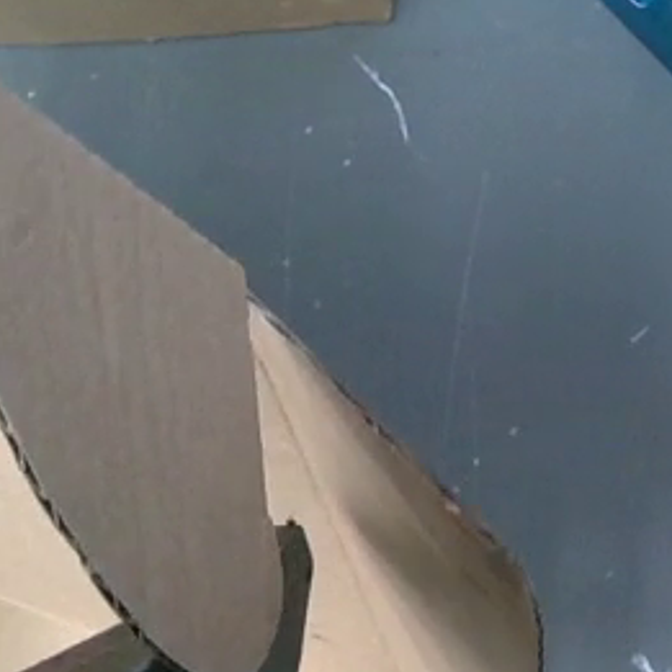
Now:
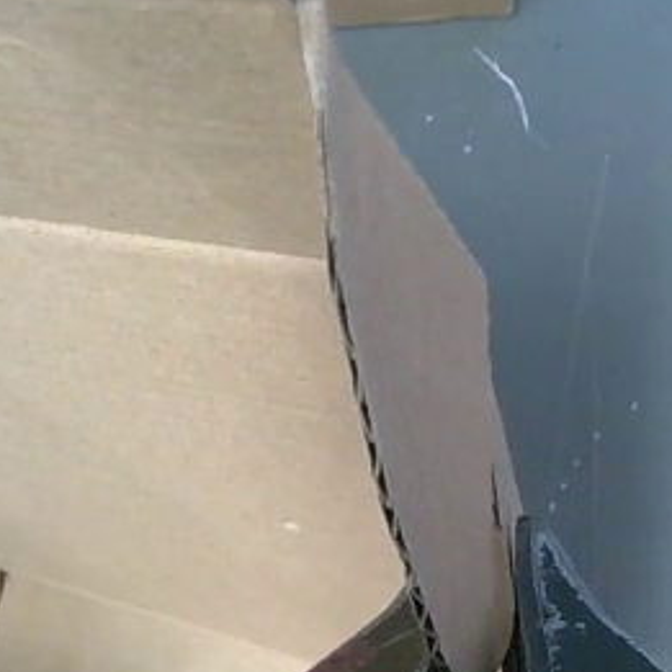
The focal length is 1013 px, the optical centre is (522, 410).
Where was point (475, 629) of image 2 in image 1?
on the gripper
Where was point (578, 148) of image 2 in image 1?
[456, 161]
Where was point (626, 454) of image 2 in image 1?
[505, 480]
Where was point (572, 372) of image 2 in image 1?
[451, 395]
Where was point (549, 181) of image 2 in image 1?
[428, 196]
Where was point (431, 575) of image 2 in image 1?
on the gripper
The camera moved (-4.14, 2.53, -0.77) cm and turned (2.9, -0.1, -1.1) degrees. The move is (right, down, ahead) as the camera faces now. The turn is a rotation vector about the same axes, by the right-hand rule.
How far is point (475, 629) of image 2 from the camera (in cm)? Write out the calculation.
In image 1: it moves with the camera, so can't triangulate
Depth: about 11.4 cm
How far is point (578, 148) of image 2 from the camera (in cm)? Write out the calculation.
In image 1: (456, 161)
Lens distortion: small
With the camera's turn undone = (456, 161) rotated by (-2.9, 0.1, 1.1) degrees = (463, 214)
Parallax in x = 463 - 578 = -115 px
Pixels from centre = 463 - 522 = -59 px
Depth = (focal length * move right - pixels from centre * move ahead) / parallax = (1013 * (-4.14) - (-59) * (-0.77)) / (-115) = (-4193.82 - 45.43) / (-115) = -4239.25 / (-115) = 36.9 cm
